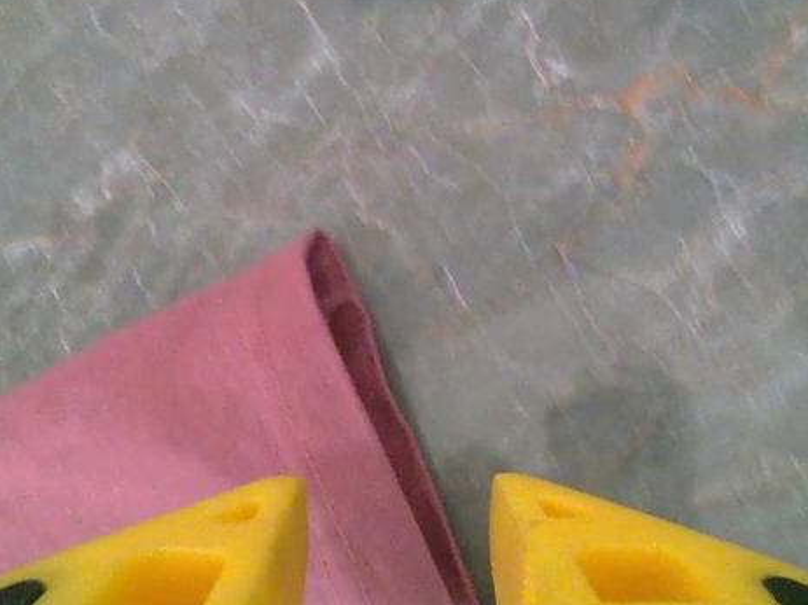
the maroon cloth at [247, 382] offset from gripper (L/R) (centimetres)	left by 3.7
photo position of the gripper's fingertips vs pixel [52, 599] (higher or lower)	higher
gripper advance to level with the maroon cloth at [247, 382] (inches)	2.6
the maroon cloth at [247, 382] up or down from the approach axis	down
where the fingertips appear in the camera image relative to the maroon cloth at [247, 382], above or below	below
